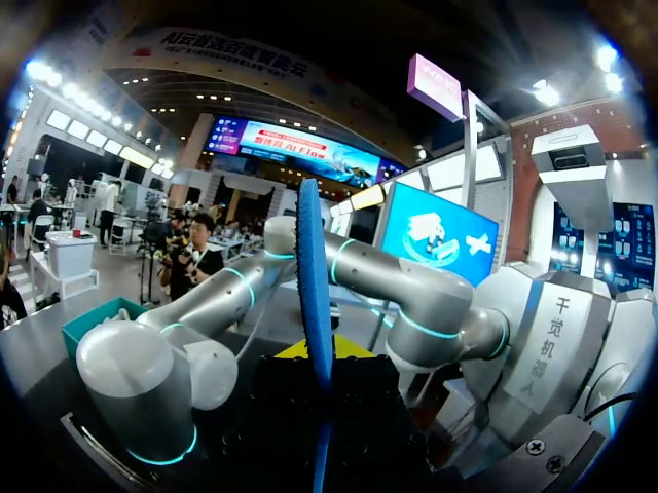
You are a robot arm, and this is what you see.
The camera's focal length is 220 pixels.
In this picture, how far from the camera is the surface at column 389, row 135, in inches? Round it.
~206 inches
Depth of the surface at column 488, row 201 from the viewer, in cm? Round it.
~231 centimetres
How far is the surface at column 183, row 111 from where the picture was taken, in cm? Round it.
~522 centimetres
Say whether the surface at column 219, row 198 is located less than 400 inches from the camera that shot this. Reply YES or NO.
YES
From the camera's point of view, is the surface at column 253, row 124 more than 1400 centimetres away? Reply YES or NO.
NO
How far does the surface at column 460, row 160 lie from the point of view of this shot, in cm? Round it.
~259 centimetres
